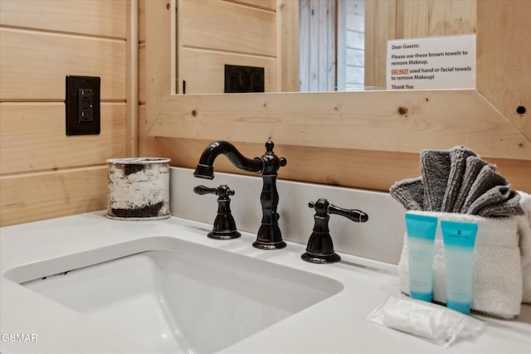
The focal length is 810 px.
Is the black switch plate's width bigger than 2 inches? yep
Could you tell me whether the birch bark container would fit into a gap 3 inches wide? nope
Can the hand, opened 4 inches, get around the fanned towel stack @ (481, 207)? nope
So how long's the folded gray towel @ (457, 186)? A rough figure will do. 6 inches
